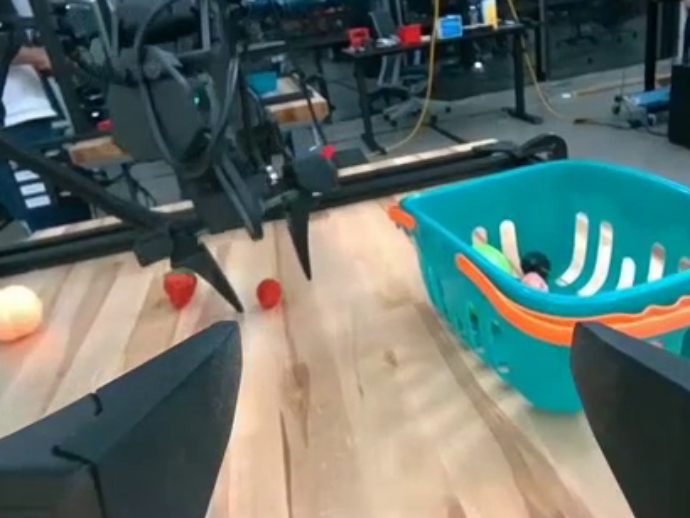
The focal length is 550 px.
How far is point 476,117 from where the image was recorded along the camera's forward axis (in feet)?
16.261

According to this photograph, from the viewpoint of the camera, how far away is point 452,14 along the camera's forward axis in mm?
4352

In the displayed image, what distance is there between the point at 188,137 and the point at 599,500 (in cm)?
32.6

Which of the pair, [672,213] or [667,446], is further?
[672,213]

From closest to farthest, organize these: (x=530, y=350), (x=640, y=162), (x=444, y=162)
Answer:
(x=530, y=350) → (x=444, y=162) → (x=640, y=162)

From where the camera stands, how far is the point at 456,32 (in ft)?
13.688

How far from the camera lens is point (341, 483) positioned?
30.7 cm

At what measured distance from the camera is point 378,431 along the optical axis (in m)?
0.339

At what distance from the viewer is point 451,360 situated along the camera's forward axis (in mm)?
391

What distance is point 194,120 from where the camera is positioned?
373 millimetres

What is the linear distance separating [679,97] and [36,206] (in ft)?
11.437

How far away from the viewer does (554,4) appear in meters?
4.706

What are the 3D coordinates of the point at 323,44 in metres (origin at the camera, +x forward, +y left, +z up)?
(4.454, 0.173, 1.745)

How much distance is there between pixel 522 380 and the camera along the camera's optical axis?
32.3cm

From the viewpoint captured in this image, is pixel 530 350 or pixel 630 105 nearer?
pixel 530 350

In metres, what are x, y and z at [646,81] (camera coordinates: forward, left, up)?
(4.246, -2.422, 1.419)

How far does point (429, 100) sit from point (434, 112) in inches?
8.72

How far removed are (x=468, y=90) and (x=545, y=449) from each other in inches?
206.59

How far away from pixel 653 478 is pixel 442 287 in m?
0.305

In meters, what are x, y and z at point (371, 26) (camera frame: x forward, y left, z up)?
(4.438, -0.225, 1.899)

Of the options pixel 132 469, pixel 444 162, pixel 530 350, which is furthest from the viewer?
pixel 444 162

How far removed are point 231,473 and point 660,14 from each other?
4614mm

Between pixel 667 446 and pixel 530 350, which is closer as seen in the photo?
pixel 667 446
